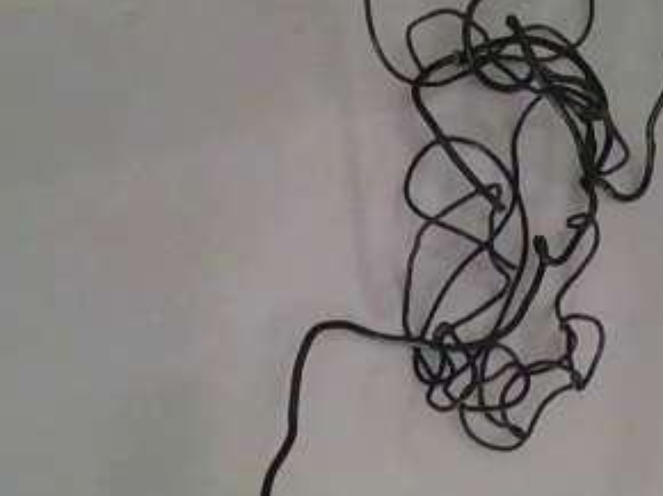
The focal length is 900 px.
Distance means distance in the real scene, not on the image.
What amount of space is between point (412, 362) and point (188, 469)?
0.247 ft

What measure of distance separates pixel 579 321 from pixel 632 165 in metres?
0.060

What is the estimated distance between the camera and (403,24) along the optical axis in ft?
0.997

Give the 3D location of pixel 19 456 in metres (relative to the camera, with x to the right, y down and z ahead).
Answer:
(-0.087, 0.059, 0.260)

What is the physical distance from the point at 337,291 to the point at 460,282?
0.041 metres

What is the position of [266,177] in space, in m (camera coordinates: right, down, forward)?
(-0.020, -0.022, 0.287)

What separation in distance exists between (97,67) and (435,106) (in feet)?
0.352

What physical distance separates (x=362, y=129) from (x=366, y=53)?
0.085 ft

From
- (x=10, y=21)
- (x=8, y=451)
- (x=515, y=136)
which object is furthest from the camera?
(x=515, y=136)

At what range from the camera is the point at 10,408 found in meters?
0.262

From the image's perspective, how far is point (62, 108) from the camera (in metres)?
0.280

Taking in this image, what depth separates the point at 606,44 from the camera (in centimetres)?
31.6

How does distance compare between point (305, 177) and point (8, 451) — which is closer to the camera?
point (8, 451)

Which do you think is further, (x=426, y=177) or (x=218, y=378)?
(x=426, y=177)

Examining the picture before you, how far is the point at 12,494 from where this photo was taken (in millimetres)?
258

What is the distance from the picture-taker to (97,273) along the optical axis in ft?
0.895

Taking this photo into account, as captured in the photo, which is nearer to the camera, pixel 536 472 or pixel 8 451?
pixel 8 451

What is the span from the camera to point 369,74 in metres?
0.299

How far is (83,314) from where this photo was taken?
270 mm

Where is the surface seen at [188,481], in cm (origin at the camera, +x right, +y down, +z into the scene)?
(-4.1, 6.9, 26.6)

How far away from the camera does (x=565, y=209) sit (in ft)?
0.991

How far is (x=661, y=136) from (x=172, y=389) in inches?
7.44

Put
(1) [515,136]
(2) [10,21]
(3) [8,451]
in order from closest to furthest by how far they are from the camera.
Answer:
(3) [8,451] < (2) [10,21] < (1) [515,136]
